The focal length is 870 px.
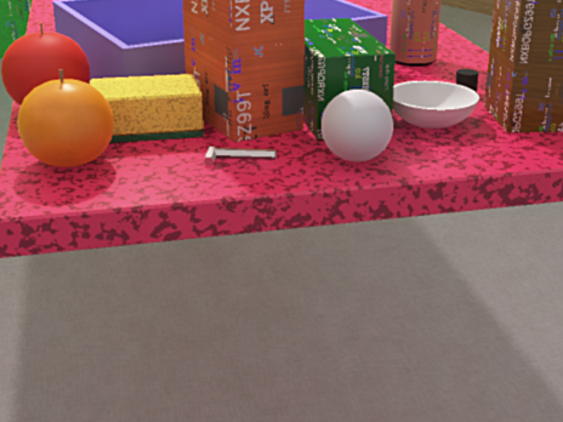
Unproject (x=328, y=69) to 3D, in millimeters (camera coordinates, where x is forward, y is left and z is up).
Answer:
(708, -38, 115)

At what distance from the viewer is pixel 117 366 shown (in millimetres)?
1882

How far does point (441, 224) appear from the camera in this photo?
8.145ft

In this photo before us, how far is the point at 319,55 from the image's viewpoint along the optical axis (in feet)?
2.324

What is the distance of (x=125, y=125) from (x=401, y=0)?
0.350m

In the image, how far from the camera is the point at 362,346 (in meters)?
1.942

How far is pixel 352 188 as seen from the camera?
0.646 meters

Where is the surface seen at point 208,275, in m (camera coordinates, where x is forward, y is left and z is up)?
(2.226, 0.185, -0.163)

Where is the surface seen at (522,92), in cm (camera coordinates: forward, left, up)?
(73.5, -20.6, 10.1)

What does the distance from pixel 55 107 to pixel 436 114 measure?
30.9 cm

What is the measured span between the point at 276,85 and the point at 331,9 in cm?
28.8

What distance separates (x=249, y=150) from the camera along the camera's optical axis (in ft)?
2.270

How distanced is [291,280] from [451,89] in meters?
1.444

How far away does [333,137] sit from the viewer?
0.666 meters

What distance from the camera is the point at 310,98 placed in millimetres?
742

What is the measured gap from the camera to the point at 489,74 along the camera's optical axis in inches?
31.21
